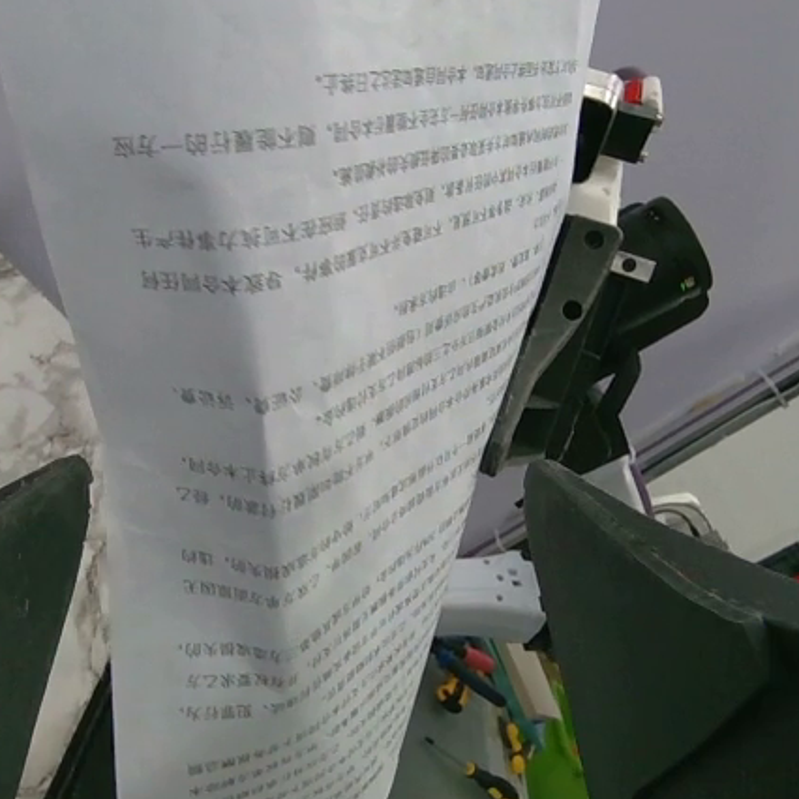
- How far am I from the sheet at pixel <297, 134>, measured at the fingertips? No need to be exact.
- 7 centimetres
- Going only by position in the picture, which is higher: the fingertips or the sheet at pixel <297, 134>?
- the sheet at pixel <297, 134>
